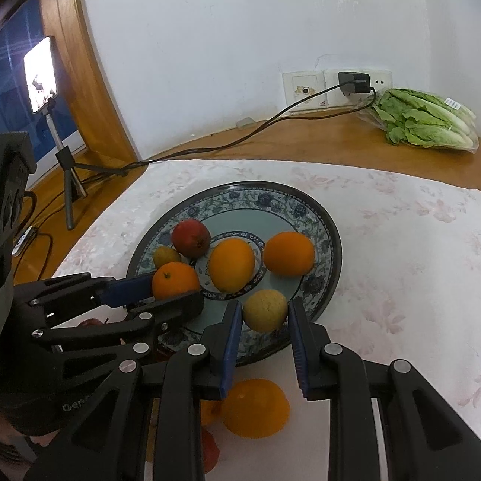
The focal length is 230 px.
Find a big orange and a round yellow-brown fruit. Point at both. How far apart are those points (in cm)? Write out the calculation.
Big orange: pixel (175, 278), depth ≈ 14.3 cm
Round yellow-brown fruit: pixel (266, 306), depth ≈ 11.2 cm
Difference across the image ≈ 6.1 cm
Depth difference = 14.3 - 11.2 = 3.1 cm
Total distance = √(difference across the image² + depth difference²) = √(6.1² + 3.1²) = 6.8 cm
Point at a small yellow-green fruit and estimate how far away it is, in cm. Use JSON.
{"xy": [165, 254], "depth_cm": 16.7}
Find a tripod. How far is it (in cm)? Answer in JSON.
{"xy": [74, 189], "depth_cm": 33.9}
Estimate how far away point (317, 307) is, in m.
0.129
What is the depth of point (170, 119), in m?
0.376
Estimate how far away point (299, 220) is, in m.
0.192
